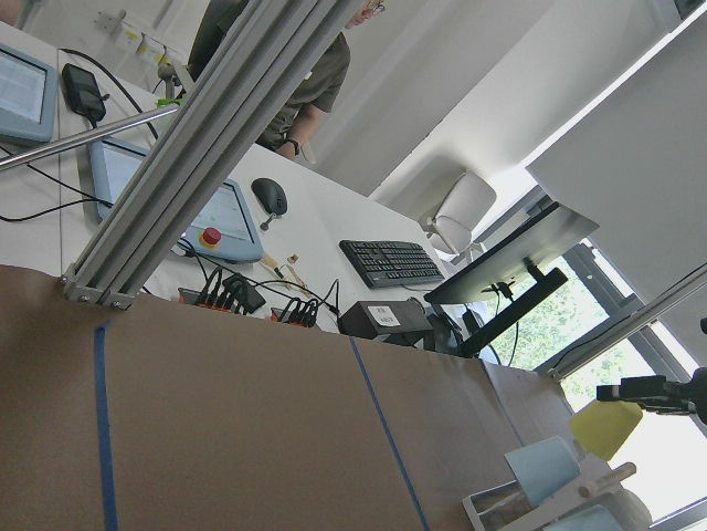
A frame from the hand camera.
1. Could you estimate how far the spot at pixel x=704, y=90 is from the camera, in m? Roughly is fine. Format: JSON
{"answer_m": 2.26}
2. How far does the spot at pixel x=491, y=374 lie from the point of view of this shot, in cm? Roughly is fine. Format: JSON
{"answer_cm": 111}
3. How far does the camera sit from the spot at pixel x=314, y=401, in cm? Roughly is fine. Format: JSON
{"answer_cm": 67}
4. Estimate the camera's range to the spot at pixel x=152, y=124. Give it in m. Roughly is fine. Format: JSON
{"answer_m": 1.03}
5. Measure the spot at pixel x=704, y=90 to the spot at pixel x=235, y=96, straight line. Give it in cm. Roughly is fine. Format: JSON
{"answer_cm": 256}
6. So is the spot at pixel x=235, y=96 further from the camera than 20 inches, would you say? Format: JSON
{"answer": false}
